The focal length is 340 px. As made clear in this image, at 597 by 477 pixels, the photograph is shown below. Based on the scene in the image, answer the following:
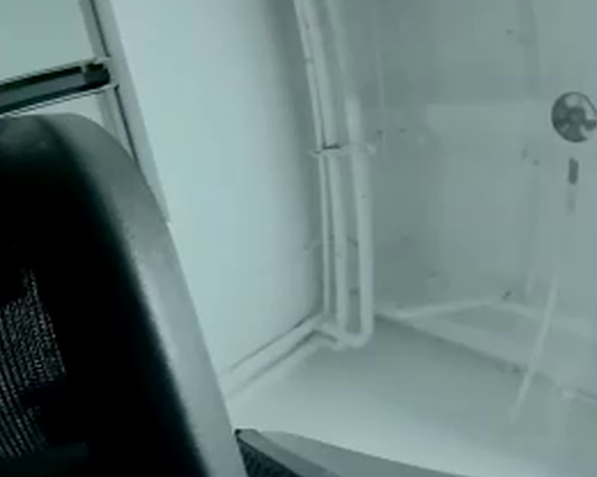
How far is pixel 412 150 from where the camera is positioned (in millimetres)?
1569

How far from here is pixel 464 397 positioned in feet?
6.20

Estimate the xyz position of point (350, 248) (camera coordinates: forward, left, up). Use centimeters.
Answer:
(159.5, -23.2, -4.5)

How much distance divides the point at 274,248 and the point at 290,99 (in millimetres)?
620

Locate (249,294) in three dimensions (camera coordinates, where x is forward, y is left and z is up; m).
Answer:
(1.491, 0.208, -0.245)

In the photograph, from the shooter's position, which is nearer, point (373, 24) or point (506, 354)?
point (373, 24)

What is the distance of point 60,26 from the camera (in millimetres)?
888

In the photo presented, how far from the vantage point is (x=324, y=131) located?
1.35 meters

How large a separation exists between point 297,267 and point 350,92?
0.75 metres

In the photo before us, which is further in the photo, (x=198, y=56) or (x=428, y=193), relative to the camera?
(x=428, y=193)

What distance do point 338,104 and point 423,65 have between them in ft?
1.51

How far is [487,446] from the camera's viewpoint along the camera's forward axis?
1623 mm

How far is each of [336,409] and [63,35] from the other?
2034 mm

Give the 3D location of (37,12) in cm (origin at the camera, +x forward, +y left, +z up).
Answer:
(82.7, 80.1, 79.1)

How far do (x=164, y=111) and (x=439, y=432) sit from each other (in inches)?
78.92

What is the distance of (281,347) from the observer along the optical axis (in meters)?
1.59

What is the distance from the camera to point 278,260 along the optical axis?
1514 mm

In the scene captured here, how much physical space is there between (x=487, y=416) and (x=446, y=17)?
6.475 feet

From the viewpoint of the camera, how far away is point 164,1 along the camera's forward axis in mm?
1045

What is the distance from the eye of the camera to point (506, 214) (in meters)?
1.99

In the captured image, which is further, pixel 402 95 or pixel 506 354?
pixel 506 354
